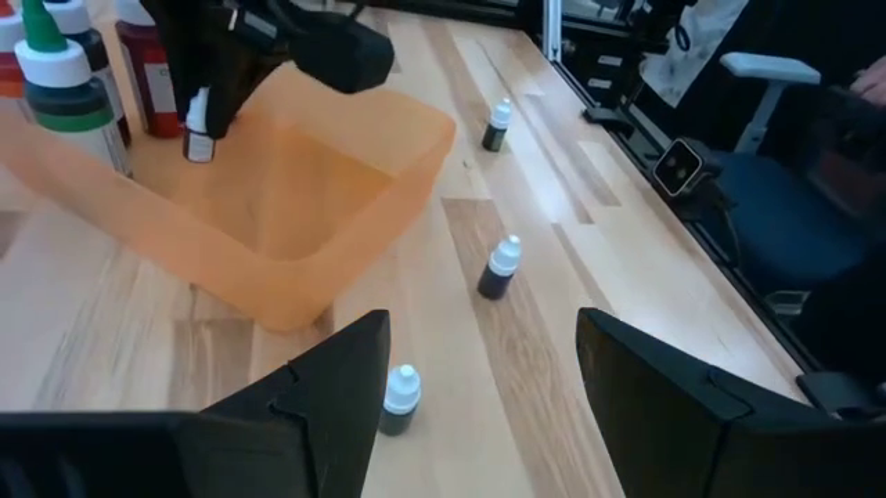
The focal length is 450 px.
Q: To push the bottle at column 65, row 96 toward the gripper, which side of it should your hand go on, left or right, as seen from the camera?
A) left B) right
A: A
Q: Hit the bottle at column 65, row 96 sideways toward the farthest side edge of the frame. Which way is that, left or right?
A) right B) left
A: A
